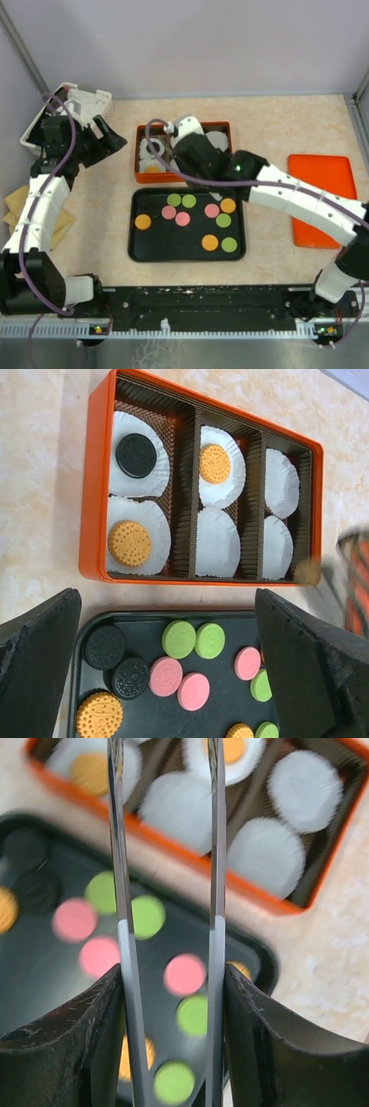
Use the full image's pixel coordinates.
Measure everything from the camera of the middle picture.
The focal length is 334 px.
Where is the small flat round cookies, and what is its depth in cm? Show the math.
Pixel: (179, 639)
Edges: (172, 657), (185, 620)
Apparent size = sqrt((185 - 172)^2 + (657 - 620)^2) = 39 px
Physical size: about 4.5 cm
Distance = focal length * physical size / apparent size = 334 * 4.5 / 39 = 38.5 cm
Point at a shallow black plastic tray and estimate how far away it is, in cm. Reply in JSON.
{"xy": [141, 617], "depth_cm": 36.1}
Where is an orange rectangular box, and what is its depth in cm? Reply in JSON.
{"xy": [94, 484], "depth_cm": 31.1}
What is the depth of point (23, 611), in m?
0.31
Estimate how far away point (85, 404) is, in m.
0.34
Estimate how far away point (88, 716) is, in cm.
32.5
